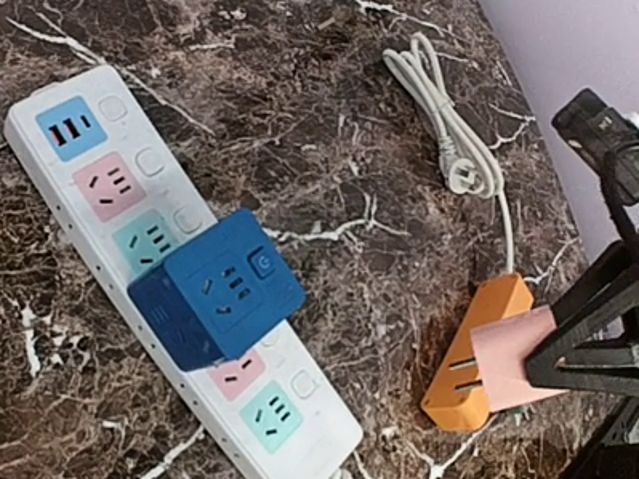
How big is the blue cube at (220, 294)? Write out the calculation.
Real size ≈ 7.7 cm
Opposite edges: (159, 337), (279, 254)
Size in pixels = sqrt((279 - 159)^2 + (337 - 254)^2) = 146 px
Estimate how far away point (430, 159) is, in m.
0.520
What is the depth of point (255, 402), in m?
0.321
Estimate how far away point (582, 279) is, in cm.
24.2
